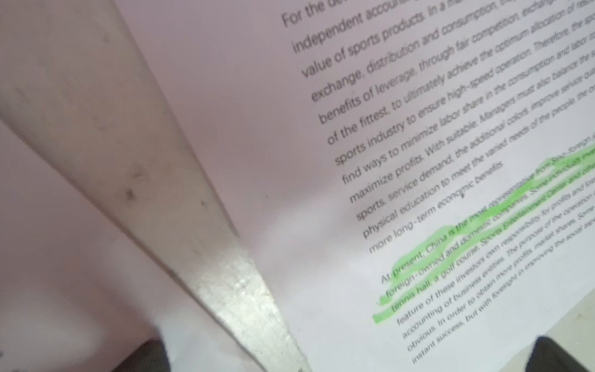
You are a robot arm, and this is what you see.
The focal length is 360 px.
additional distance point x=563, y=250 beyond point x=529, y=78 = 0.03 m
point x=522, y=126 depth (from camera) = 0.12 m
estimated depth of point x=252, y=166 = 0.10 m
